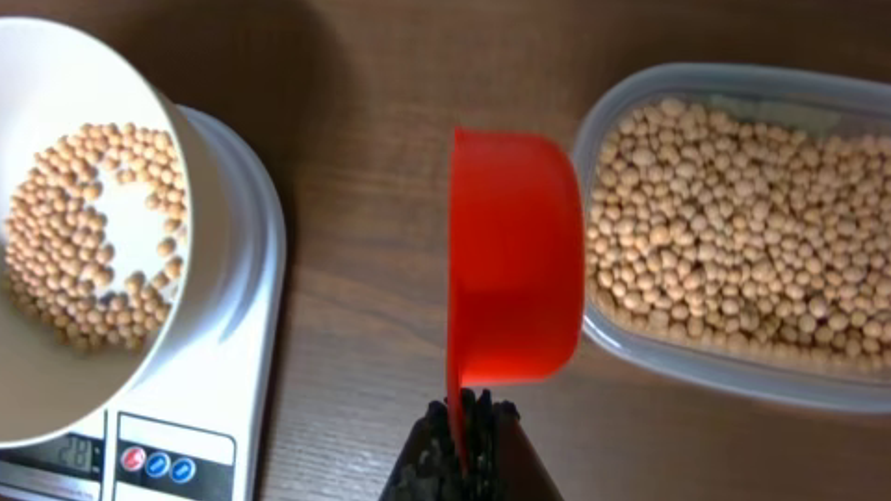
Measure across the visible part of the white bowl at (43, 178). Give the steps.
Physical size ≈ 16.2 cm
Endpoints: (43, 21), (43, 438)
Size in the image = 438 − 21 = 417 px
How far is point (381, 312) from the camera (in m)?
0.314
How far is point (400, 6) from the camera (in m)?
0.320
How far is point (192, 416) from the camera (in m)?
0.305
